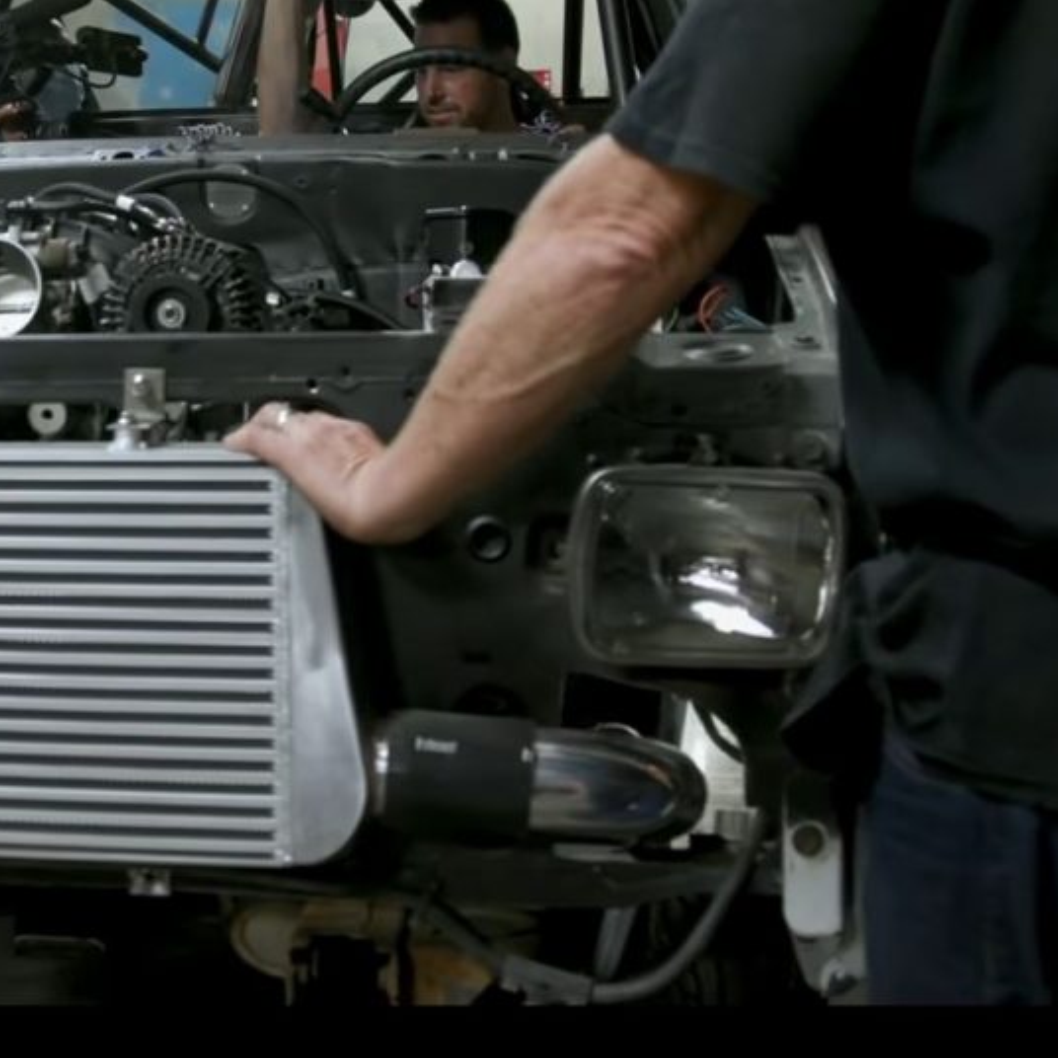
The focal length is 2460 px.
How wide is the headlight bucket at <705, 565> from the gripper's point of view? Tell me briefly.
About 0.2 m.

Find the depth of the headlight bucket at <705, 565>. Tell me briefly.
1.8 m from the camera.

